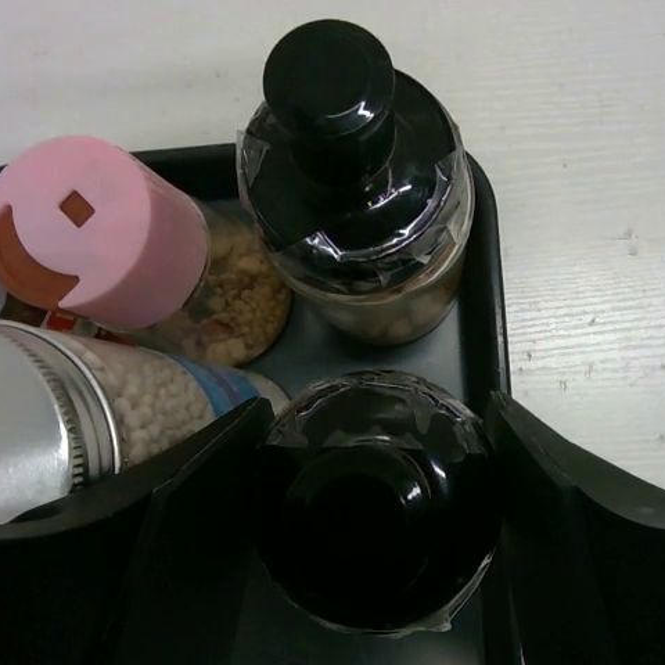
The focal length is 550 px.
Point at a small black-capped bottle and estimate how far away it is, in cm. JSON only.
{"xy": [356, 173], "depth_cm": 11.7}
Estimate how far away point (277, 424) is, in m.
0.120
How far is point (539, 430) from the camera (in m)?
0.113
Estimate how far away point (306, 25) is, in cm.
10.3
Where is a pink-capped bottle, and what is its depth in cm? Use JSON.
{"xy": [92, 236], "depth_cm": 13.7}
